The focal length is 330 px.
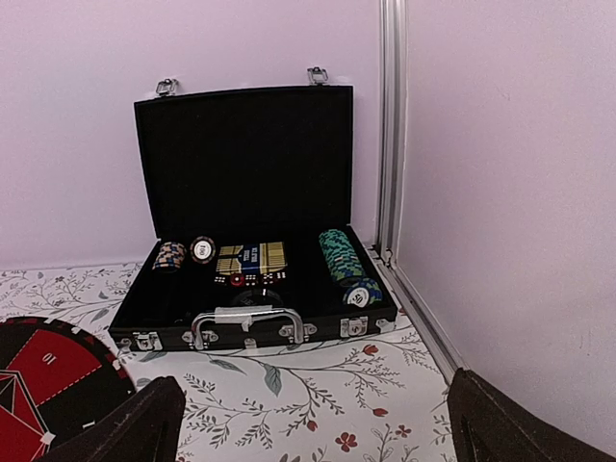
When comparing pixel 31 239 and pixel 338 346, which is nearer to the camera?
pixel 338 346

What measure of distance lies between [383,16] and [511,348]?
445 millimetres

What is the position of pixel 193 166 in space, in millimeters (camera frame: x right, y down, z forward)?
(-158, -86, 425)

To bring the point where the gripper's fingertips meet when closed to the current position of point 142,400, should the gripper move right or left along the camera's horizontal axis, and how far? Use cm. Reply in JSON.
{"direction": "left", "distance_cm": 4.8}

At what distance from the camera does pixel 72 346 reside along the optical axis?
0.950ft

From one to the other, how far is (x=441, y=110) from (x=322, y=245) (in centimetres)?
23.0

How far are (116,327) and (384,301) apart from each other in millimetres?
279

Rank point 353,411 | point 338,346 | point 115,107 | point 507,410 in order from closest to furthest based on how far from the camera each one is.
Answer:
point 507,410 < point 353,411 < point 338,346 < point 115,107

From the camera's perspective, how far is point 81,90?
375 millimetres

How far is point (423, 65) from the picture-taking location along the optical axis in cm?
36.5

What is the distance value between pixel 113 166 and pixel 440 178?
45.9cm

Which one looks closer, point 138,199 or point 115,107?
point 115,107

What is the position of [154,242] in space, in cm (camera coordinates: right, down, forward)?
(-25.1, 2.1, 49.2)

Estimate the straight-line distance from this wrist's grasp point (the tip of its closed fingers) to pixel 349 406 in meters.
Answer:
0.183

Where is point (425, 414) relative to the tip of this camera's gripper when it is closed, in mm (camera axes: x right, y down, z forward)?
(95, 101, 138)

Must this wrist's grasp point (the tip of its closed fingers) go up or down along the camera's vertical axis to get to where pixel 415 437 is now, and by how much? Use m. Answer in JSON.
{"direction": "down", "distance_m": 0.110}

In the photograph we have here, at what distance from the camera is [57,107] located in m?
0.375

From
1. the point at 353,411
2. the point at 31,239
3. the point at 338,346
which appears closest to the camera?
the point at 353,411

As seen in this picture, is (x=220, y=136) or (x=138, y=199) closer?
(x=220, y=136)

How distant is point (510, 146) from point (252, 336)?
29.1 centimetres

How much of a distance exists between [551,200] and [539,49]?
4.56 inches

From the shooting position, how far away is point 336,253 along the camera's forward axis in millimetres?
402

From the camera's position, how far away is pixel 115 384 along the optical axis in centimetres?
25.2

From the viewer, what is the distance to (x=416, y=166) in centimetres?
42.9

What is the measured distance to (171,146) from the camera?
409 millimetres

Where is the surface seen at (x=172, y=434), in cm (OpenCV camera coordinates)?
(-4.4, 6.6, 8.5)

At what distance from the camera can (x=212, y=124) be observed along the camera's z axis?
405 millimetres
